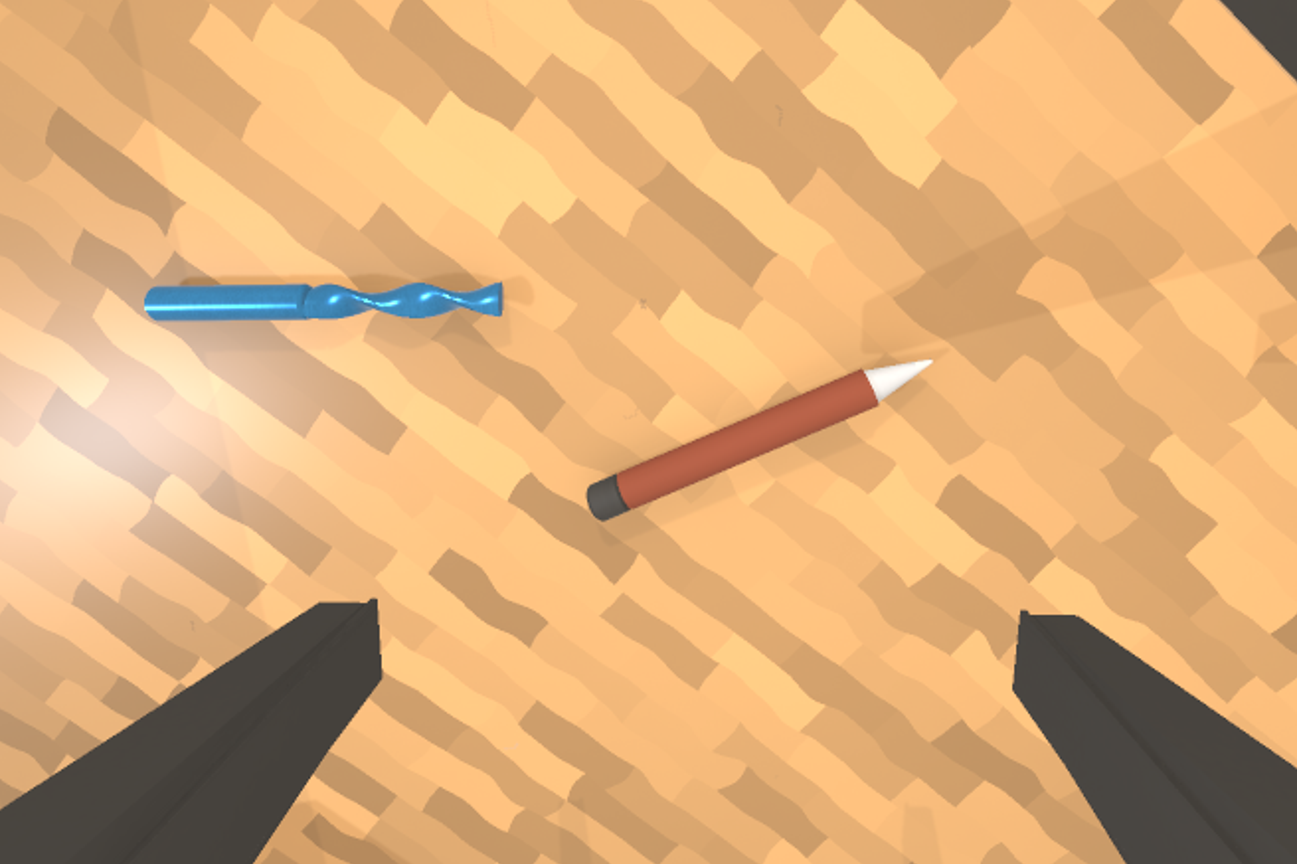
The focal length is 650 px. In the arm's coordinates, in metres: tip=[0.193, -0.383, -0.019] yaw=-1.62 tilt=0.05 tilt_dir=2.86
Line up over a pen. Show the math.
Pen: at (746, 439)
Going straight down, the gripper lands at: (703, 456)
Gap right in the picture ≈ 0.011 m
Gap up in the picture ≈ 0.005 m
Picture right, in the arm's axes = (cos(yaw), sin(yaw)) = (cos(-1.62), sin(-1.62)) = (-0.049, -0.999)
Picture up, in the arm's axes = (-sin(yaw), cos(yaw)) = (0.999, -0.049)
Move = gap right * picture right + gap up * picture up = 0.011 * (-0.049, -0.999) + 0.005 * (0.999, -0.049) = (0.004, -0.011) m
Goal = tip + move = (0.193, -0.383) + (0.004, -0.011) = (0.197, -0.394) m
Length of the move = sqrt(0.004^2 + (-0.011)^2) = 0.012 m
Lined up before moving (within 0.02 m)? 0.012 < 0.02, so yes
